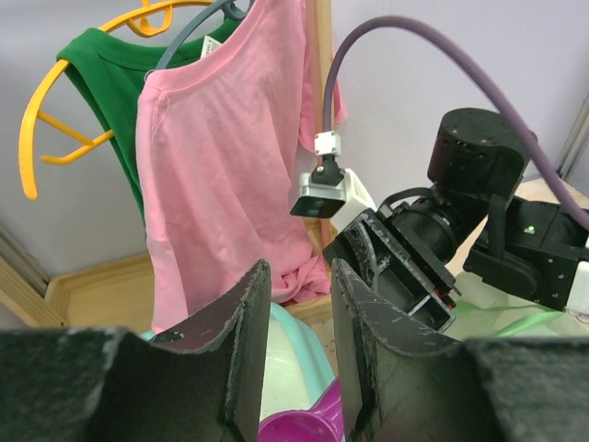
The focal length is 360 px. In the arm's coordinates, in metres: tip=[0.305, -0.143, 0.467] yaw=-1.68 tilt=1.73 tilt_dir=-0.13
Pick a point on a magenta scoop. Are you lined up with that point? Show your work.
Magenta scoop: pixel (319, 424)
Where the gripper would land if lowered straight down: (320, 403)
Error right in the picture ≈ 0.000 m
Error up in the picture ≈ -0.014 m
Picture right, in the arm's axes = (cos(yaw), sin(yaw)) = (cos(-1.68), sin(-1.68)) = (-0.109, -0.994)
Picture up, in the arm's axes = (-sin(yaw), cos(yaw)) = (0.994, -0.109)
Move = error right × picture right + error up × picture up = 0.000 × (-0.109, -0.994) + (-0.014) × (0.994, -0.109) = (-0.014, 0.002) m
Goal = tip + move = (0.305, -0.143) + (-0.014, 0.002) = (0.291, -0.141) m
Length of the move = √((-0.014)² + 0.002²) = 0.014 m
Lined up (within 0.02 m)? 0.014 < 0.02, so yes
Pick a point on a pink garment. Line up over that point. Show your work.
Pink garment: pixel (224, 120)
Where the gripper would land if lowered straight down: (320, 403)
Error right in the picture ≈ -0.089 m
Error up in the picture ≈ 0.265 m
Picture right, in the arm's axes = (cos(yaw), sin(yaw)) = (cos(-1.68), sin(-1.68)) = (-0.109, -0.994)
Picture up, in the arm's axes = (-sin(yaw), cos(yaw)) = (0.994, -0.109)
Move = error right × picture right + error up × picture up = -0.089 × (-0.109, -0.994) + 0.265 × (0.994, -0.109) = (0.273, 0.060) m
Goal = tip + move = (0.305, -0.143) + (0.273, 0.060) = (0.578, -0.083) m
Length of the move = √(0.273² + 0.060²) = 0.280 m
Already lined up (within 0.02 m)? 0.280 ≥ 0.02, so no
